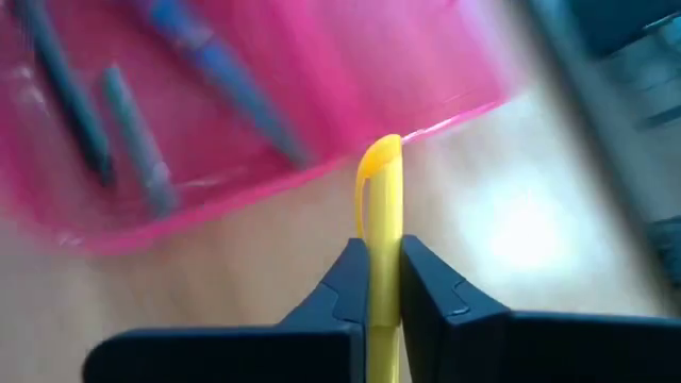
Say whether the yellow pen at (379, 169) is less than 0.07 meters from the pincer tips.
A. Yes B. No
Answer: A
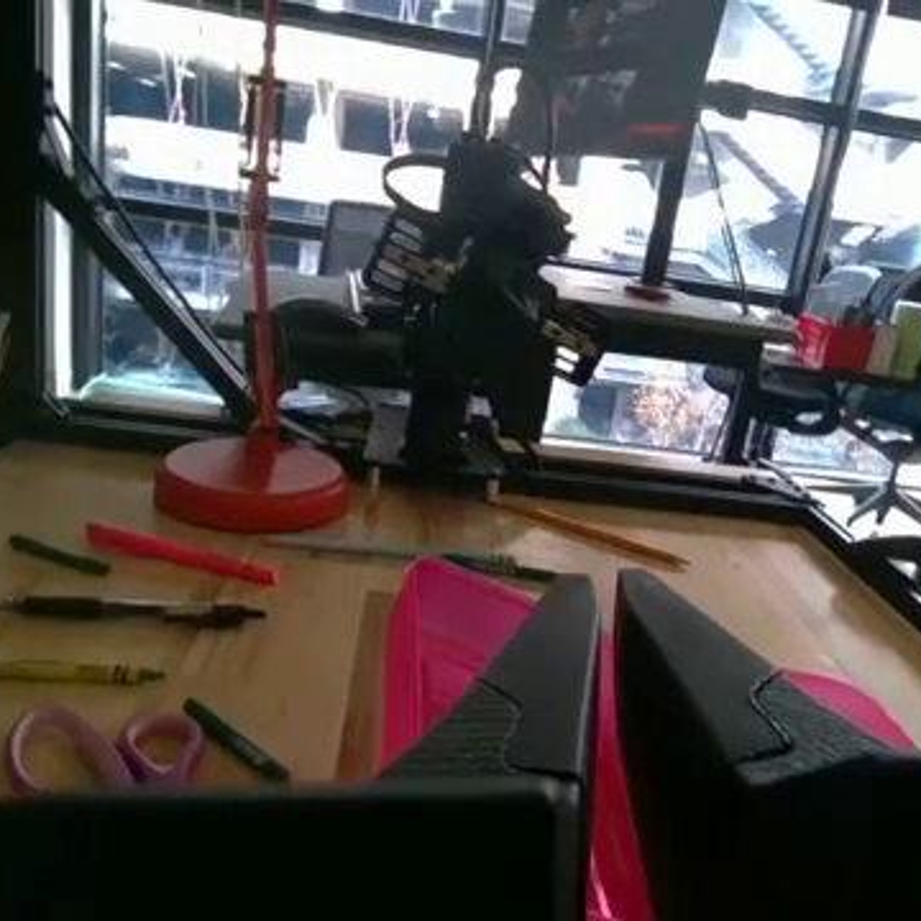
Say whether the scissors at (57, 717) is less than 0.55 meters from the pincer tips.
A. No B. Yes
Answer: B
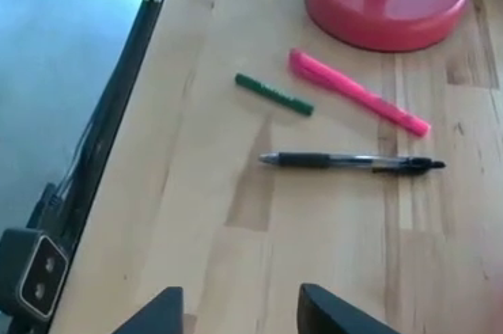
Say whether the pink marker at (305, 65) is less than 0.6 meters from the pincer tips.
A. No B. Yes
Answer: B
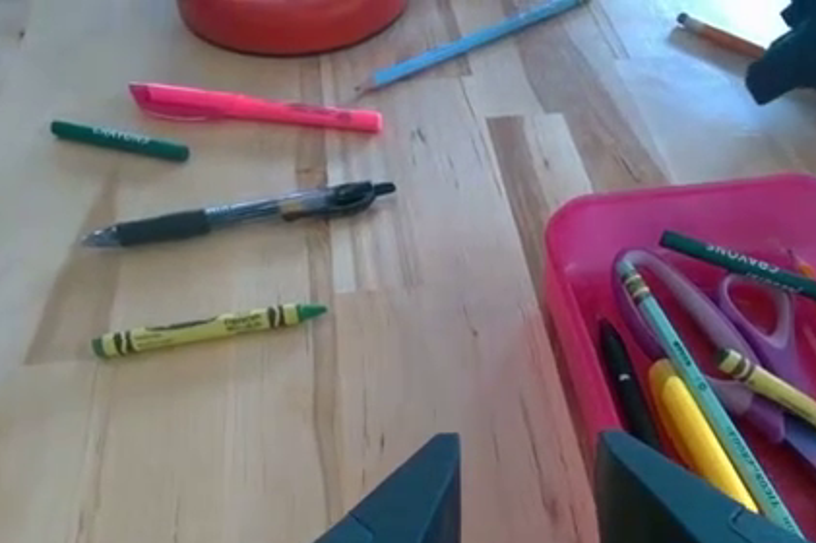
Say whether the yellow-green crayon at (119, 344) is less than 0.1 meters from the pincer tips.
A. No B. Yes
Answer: A
